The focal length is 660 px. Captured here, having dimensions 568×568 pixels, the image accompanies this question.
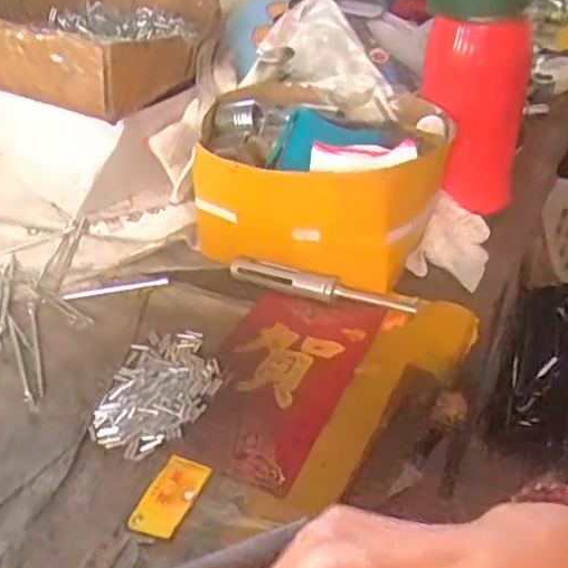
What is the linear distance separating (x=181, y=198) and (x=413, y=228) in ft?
0.667

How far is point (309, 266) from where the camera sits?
466 millimetres

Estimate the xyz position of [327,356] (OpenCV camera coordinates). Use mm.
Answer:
(27, 45, 418)

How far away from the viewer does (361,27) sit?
0.675 meters

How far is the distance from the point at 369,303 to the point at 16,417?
0.751ft

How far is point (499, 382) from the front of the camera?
89.7 cm

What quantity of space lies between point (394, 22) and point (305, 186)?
340 millimetres

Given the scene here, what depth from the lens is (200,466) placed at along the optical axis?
353 mm

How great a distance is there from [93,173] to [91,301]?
13.3 centimetres

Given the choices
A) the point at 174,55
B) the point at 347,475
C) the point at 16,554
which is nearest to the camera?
the point at 16,554

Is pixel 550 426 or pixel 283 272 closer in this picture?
pixel 283 272

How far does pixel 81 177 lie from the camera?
21.97 inches

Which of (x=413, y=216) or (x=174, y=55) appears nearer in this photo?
(x=413, y=216)

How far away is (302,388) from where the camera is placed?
1.291 ft

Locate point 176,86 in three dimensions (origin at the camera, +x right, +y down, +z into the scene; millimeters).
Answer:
(-87, -159, 534)

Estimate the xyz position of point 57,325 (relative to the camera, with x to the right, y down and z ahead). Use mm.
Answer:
(-153, 28, 453)

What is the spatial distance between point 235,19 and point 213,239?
0.274 m

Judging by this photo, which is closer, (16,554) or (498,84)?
(16,554)

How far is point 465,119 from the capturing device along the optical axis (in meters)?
0.513

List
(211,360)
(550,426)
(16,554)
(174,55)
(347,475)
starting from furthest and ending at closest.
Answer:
(550,426) > (174,55) > (211,360) > (347,475) > (16,554)

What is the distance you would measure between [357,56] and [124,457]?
1.124 ft

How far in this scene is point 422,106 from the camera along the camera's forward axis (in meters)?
0.502

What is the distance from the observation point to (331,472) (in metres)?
0.353
